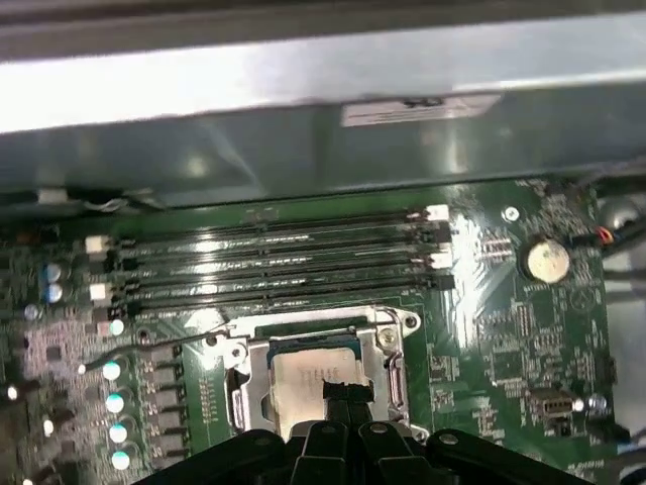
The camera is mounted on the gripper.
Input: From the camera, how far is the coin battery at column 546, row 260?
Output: 7.4 inches
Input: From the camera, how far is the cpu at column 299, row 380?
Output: 7.2 inches
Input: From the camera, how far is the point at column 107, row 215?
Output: 7.4 inches
